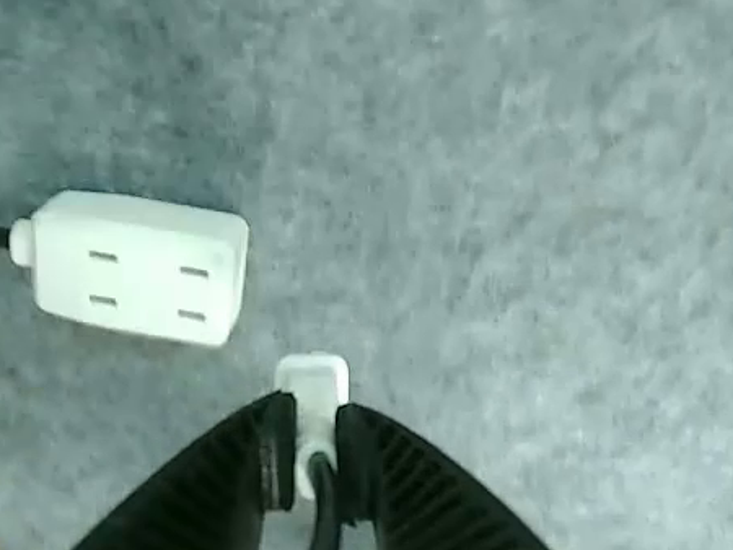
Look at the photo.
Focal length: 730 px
1. Before I pick it up, is the white outlet block wider than 0.06 metres?
no
2. How long is the white outlet block please? [meters]
0.058 metres
